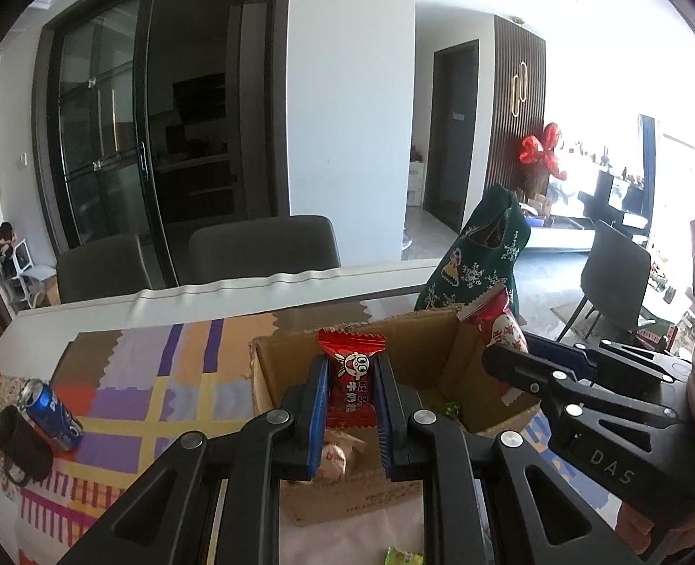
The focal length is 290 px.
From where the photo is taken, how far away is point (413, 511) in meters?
0.228

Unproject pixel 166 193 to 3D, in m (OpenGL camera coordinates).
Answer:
(-2.118, 1.050, -2.749)

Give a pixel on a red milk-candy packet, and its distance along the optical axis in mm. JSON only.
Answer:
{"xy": [350, 379], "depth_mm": 110}

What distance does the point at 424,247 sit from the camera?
255.6 centimetres

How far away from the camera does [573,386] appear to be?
82mm

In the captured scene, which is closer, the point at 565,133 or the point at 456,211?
the point at 565,133

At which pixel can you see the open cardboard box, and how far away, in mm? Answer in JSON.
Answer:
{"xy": [427, 345], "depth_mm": 311}

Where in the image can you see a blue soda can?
(51, 412)

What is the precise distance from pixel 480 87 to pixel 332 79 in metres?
1.779

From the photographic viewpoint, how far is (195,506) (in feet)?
0.150

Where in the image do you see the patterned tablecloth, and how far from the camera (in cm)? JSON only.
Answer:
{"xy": [177, 392], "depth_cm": 35.1}

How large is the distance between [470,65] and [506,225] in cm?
293.7

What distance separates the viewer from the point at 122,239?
2.041 feet

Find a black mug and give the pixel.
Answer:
(21,443)

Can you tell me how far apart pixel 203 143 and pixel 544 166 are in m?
3.618

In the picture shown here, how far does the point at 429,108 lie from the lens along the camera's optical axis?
2.917 metres

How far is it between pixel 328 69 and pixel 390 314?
111.6cm

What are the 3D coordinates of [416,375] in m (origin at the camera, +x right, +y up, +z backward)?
(0.086, -0.117, -0.338)

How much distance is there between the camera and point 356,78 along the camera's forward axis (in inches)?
41.25

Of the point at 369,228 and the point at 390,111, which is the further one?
the point at 369,228

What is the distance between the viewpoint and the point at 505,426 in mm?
171

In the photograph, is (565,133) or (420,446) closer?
(420,446)
